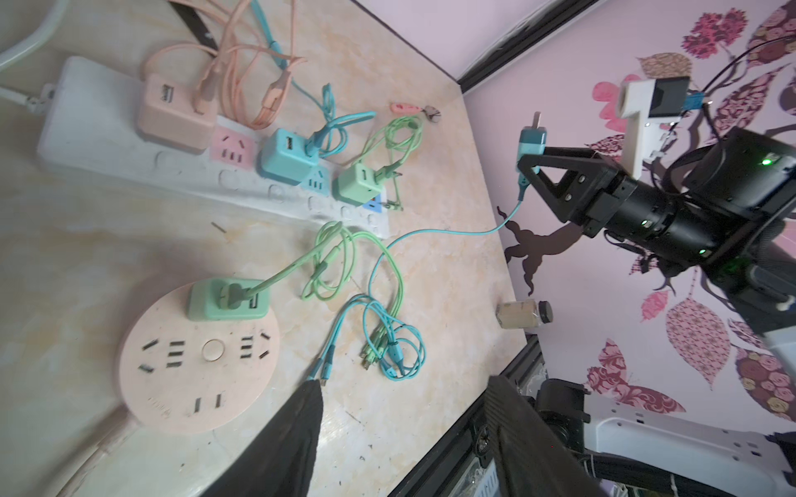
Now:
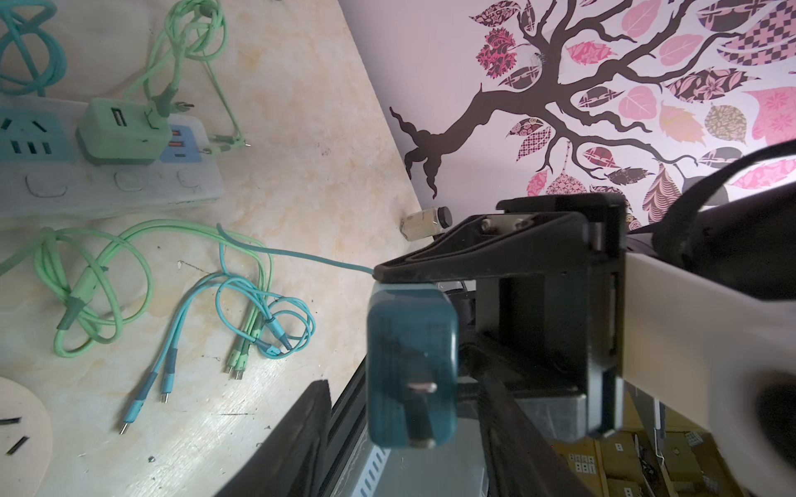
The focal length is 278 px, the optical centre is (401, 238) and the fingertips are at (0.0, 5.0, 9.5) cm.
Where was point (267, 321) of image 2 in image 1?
[391, 344]
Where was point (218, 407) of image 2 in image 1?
[345, 403]
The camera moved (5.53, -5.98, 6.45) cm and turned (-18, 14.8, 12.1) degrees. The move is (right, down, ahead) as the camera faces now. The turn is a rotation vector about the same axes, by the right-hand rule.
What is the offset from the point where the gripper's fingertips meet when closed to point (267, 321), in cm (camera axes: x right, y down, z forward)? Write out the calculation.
Same point in image 1: (391, 344)
Lens distortion: small
Without the rotation = (391, 344) rotated by (18, -14.8, -12.1) degrees = (333, 261)
Shift in x = 333 - 267 = 66 px
Pixels from centre = 333 - 401 = -68 px
Depth = (focal length · move right - pixels from centre · move ahead) / shift = (278 · 5.53 - (-68) · 6.45) / 66 = (1537.34 - (-438.6)) / 66 = 1975.94 / 66 = 29.9 cm
Right of the camera ≈ -14.4 cm
Down from the camera ≈ 8.4 cm
Offset = (right, down, depth) - fingertips = (-14.4, 8.4, 29.9) - (0.0, 5.0, 9.5) = (-14.4, 3.4, 20.4) cm
Between the fingers? no
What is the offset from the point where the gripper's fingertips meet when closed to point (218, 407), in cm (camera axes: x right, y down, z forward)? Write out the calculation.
Same point in image 1: (345, 403)
Lens distortion: small
Without the rotation = (345, 403) rotated by (18, -14.8, -12.1) degrees = (304, 322)
Shift in x = 304 - 218 = 86 px
Pixels from centre = 304 - 401 = -97 px
Depth = (focal length · move right - pixels from centre · move ahead) / shift = (278 · 5.53 - (-97) · 6.45) / 86 = (1537.34 - (-625.65)) / 86 = 2162.99 / 86 = 25.2 cm
Right of the camera ≈ -16.6 cm
Down from the camera ≈ 14.4 cm
Offset = (right, down, depth) - fingertips = (-16.6, 14.4, 25.2) - (0.0, 5.0, 9.5) = (-16.6, 9.4, 15.7) cm
Between the fingers? no
